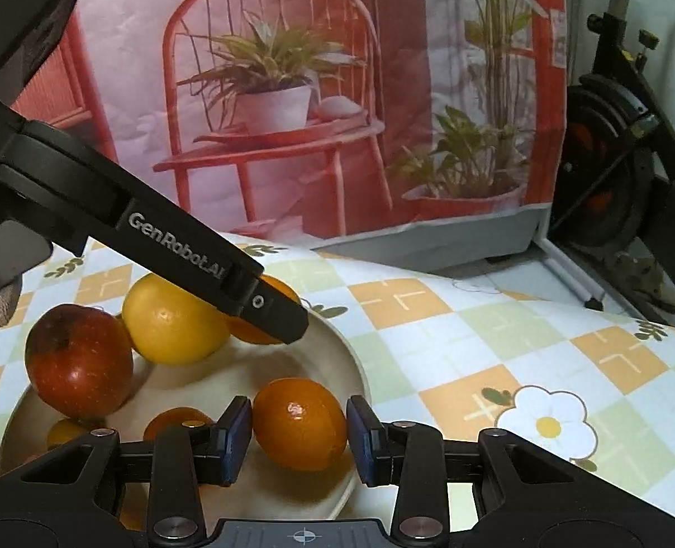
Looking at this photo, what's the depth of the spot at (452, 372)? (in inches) The camera is 8.6 in from the spot at (452, 372).
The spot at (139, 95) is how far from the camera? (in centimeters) About 64.9 cm.
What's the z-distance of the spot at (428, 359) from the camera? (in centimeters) It's 23.0 cm away.
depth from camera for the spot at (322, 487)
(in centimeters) Its depth is about 15.4 cm.
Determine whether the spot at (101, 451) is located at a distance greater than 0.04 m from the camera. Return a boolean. True
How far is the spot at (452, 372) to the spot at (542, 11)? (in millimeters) ~945 mm
